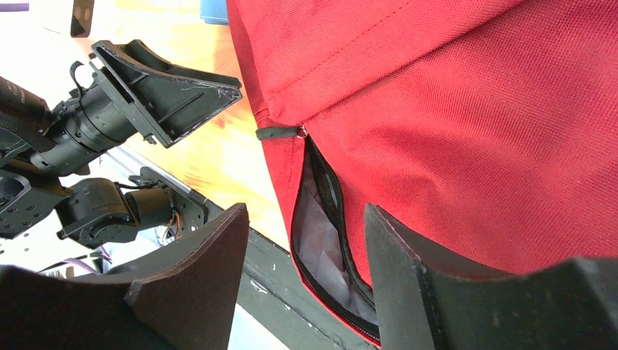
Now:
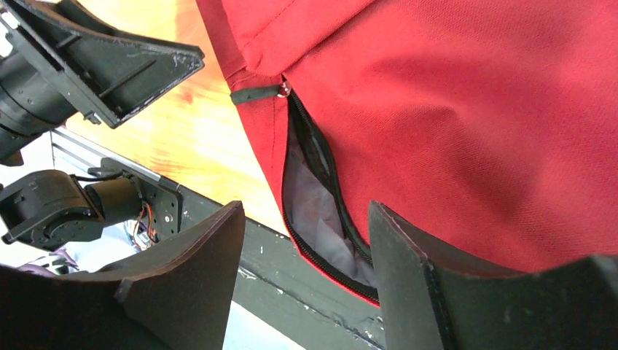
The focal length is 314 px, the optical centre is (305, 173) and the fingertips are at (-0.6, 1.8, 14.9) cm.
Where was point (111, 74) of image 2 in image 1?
[168, 104]
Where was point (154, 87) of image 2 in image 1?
[201, 115]
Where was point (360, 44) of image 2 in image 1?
[364, 111]
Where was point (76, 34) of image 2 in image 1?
[146, 74]
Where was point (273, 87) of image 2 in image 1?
[293, 128]
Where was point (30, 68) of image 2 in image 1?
[106, 98]
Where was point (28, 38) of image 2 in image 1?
[109, 76]
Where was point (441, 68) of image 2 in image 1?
[426, 142]
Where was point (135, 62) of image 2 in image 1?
[187, 94]
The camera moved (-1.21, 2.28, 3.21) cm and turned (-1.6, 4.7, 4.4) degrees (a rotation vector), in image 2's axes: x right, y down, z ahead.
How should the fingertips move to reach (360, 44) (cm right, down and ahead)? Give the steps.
Same point in image 1: (364, 111)
Lens distortion: small
With the camera's turn undone = (364, 111) rotated by (1.6, -4.7, -4.4) degrees = (333, 99)
Shift in y = 99 − 44 = 55 px
Pixels from centre = 99 − 173 = -74 px
Depth = (focal length × move down − pixels from centre × move ahead) ÷ shift = (314 × 2.28 − (-74) × 3.21) ÷ 55 = (715.92 − (-237.54)) ÷ 55 = 953.46 ÷ 55 = 17.3 cm
Right of the camera = (x − centre x) × depth ÷ focal length = (360 − 305) × 17.3 ÷ 314 = 3.0 cm
Down from the camera = (y − centre y) × depth ÷ focal length = (44 − 173) × 17.3 ÷ 314 = -7.1 cm
From the fingertips = (right, down, depth) − fingertips = (3.0, -7.1, 17.3) − (-0.6, 1.8, 14.9) = (3.6, -8.9, 2.4) cm
Between the fingers? no
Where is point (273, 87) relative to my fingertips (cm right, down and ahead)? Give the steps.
Same point in image 1: (293, 128)
Lens distortion: small
With the camera's turn undone = (293, 128) rotated by (1.6, -4.7, -4.4) degrees = (263, 121)
Shift in y = 121 − 87 = 34 px
Pixels from centre = 121 − 173 = -52 px
Depth = (focal length × move down − pixels from centre × move ahead) ÷ shift = (314 × 2.28 − (-52) × 3.21) ÷ 34 = (715.92 − (-166.92)) ÷ 34 = 882.84 ÷ 34 = 26.0 cm
Right of the camera = (x − centre x) × depth ÷ focal length = (273 − 305) × 26.0 ÷ 314 = -2.6 cm
Down from the camera = (y − centre y) × depth ÷ focal length = (87 − 173) × 26.0 ÷ 314 = -7.1 cm
From the fingertips = (right, down, depth) − fingertips = (-2.6, -7.1, 26.0) − (-0.6, 1.8, 14.9) = (-2.0, -8.9, 11.1) cm
Between the fingers? no
